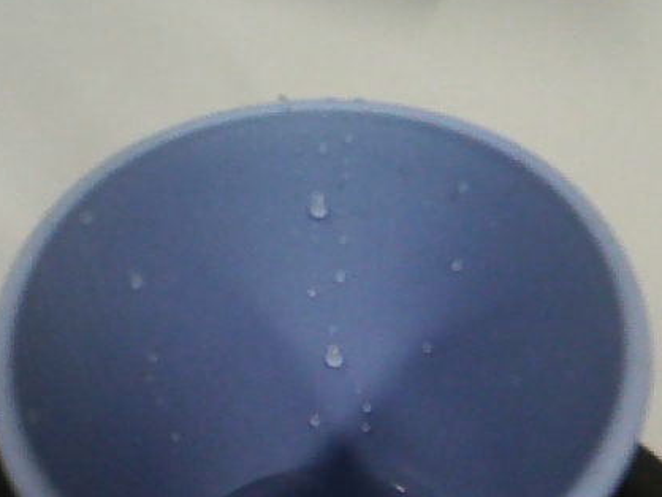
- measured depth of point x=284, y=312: 14.4 cm.
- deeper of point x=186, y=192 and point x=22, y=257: Point x=186, y=192.
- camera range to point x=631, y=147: 39.4 cm.
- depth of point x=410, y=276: 13.2 cm.
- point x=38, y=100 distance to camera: 41.1 cm.
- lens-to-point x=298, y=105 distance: 12.3 cm.
